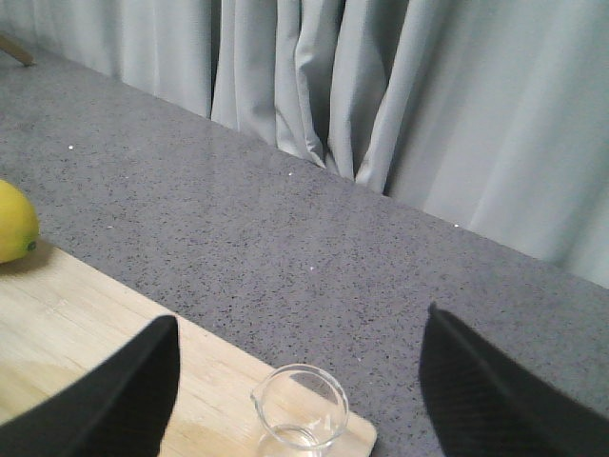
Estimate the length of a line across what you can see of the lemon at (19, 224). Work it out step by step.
Physical size ≈ 5.2 cm
Opposite edges: (19, 190), (19, 257)
Size in the image = 257 − 190 = 67 px
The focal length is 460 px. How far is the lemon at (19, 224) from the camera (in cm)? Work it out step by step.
Distance from the camera = focal length × physical size / size in the image = 460 × 5.2 / 67 = 35.7 cm
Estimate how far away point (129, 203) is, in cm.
49.5
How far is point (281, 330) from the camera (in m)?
0.383
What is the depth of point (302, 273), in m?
0.448
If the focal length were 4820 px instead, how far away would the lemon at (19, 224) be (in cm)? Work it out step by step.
Distance from the camera = focal length × physical size / size in the image = 4820 × 5.2 / 67 = 374.1 cm
